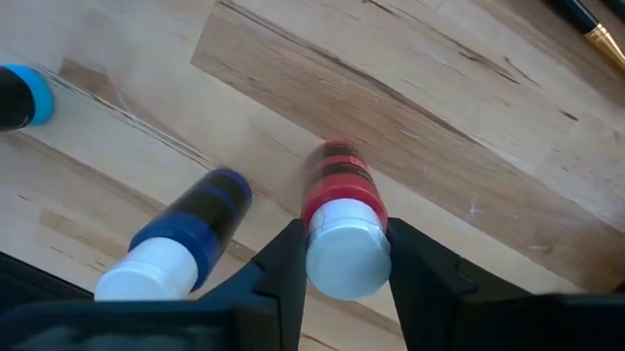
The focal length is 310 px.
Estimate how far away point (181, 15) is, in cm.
16.5
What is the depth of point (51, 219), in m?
0.209
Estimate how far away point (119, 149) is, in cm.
19.1
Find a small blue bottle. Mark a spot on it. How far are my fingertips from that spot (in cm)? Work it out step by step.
Where the fingertips would meet: at (347, 230), depth ≈ 10.9 cm
Small blue bottle: at (26, 100), depth ≈ 16.5 cm
Ahead = object depth − fingertip depth = 16.5 − 10.9 = 5.6 cm
Right of the fingertips ≈ -16.5 cm
Down from the fingertips ≈ -5.9 cm
Total distance = √(ahead² + right² + down²) = √(5.6² + (-16.5)² + (-5.9)²) = 18.4 cm
